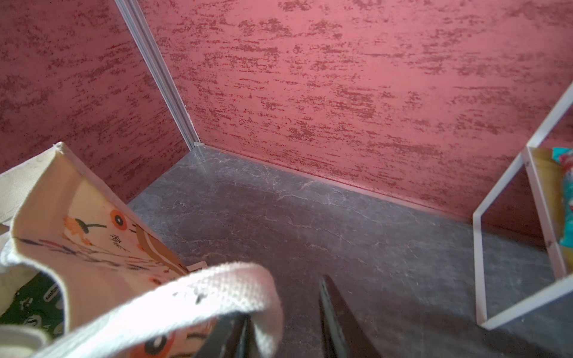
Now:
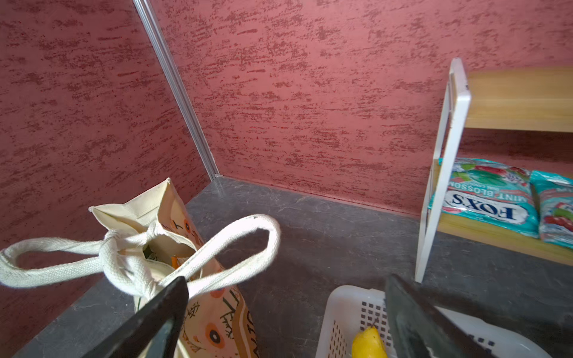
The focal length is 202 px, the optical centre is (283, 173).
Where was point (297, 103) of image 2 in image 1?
[318, 41]
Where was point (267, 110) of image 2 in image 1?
[267, 53]
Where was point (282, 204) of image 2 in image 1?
[281, 190]
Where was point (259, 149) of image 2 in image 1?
[253, 113]
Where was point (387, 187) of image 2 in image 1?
[432, 179]
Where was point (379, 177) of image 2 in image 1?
[423, 165]
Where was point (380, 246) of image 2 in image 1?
[420, 263]
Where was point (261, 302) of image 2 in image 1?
hidden
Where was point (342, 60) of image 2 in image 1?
out of view
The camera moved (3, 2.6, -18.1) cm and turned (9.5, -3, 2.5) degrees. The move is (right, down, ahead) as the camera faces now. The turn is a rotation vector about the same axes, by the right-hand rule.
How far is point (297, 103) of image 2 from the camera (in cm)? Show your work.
In image 1: (318, 41)
Lens distortion: small, but non-square pixels can throw off triangulation
Depth by eye ≈ 55.5 cm
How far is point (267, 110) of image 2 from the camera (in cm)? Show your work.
In image 1: (267, 53)
Lens distortion: small, but non-square pixels can throw off triangulation
Depth by eye ≈ 61.8 cm
